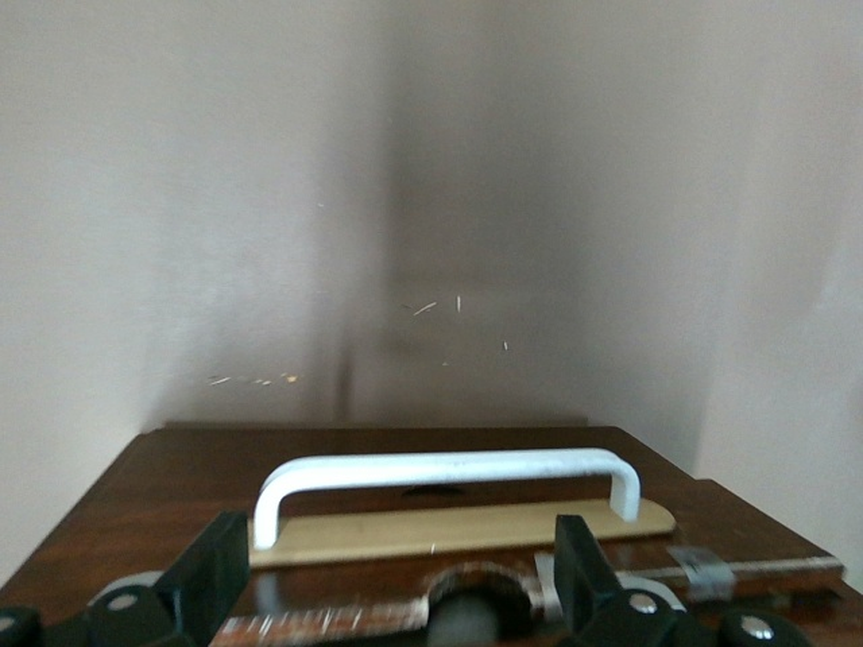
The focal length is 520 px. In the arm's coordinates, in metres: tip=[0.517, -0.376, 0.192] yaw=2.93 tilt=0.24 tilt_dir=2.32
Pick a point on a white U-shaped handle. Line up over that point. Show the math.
White U-shaped handle: pixel (367, 471)
Going straight down, the gripper lands at: (387, 462)
Offset right in the image ≈ -0.008 m
Offset up in the image ≈ -0.003 m
Image right, in the arm's axes = (cos(yaw), sin(yaw)) = (cos(2.93), sin(2.93)) = (-0.978, 0.210)
Image up, in the arm's axes = (-sin(yaw), cos(yaw)) = (-0.210, -0.978)
Move = offset right × image right + offset up × image up = -0.008 × (-0.978, 0.210) + (-0.003) × (-0.210, -0.978) = (0.008, 0.001) m
New position = tip + move = (0.517, -0.376) + (0.008, 0.001) = (0.525, -0.375) m
Length of the move = √(0.008² + 0.001²) = 0.008 m
Lined up already (within 0.02 m)? 0.008 < 0.02, so yes
